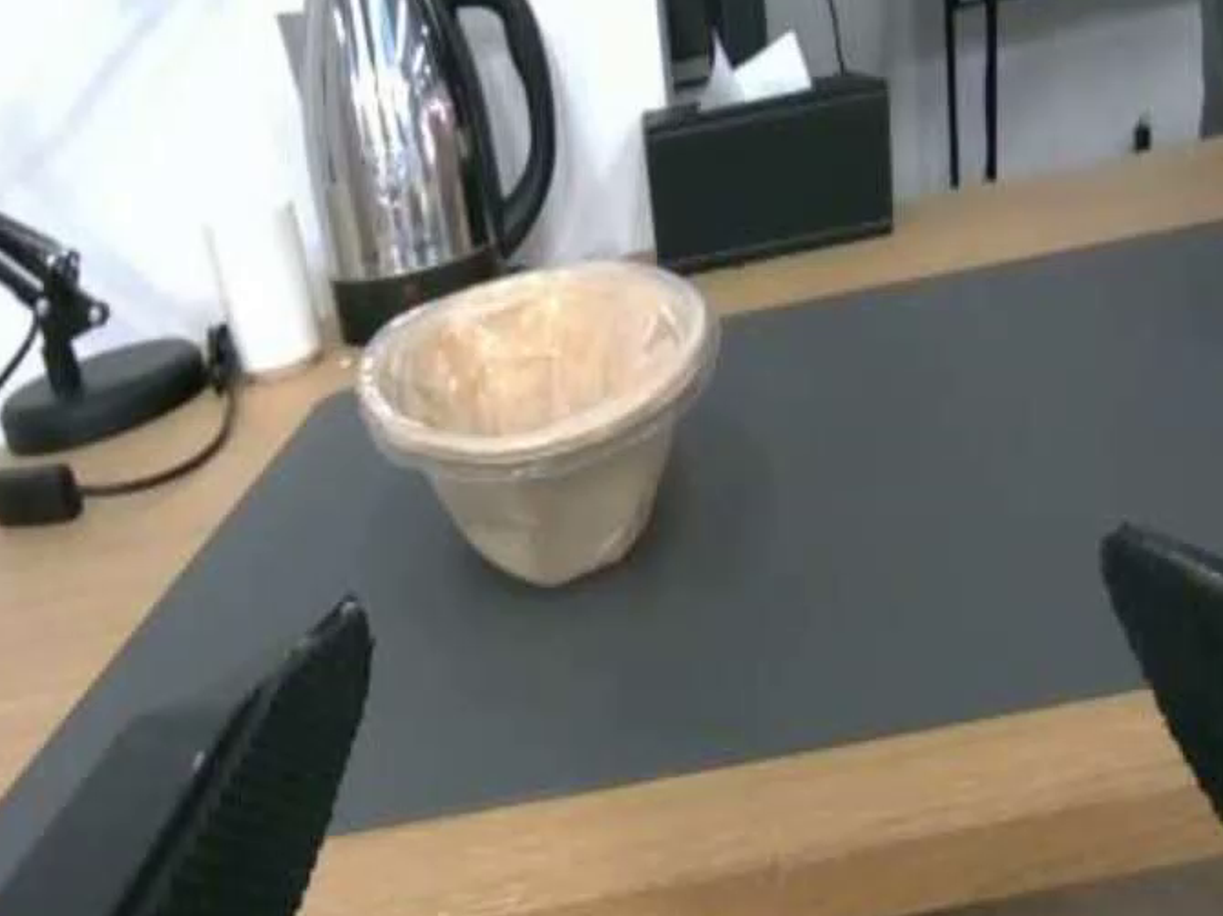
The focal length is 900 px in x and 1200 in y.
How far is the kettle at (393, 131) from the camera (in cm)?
72.0
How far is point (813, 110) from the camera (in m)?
0.706
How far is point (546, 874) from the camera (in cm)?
23.5
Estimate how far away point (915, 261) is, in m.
0.654
